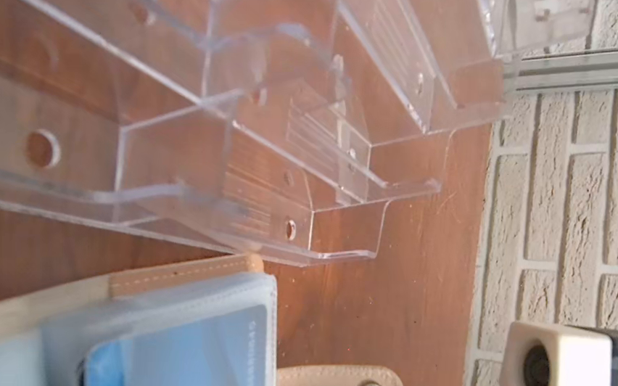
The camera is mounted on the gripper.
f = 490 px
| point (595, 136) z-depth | 642 mm |
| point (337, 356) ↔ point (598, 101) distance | 590 mm |
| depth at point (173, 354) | 98 mm |
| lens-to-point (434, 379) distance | 427 mm |
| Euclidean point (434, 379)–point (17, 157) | 408 mm |
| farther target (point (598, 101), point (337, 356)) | point (598, 101) |
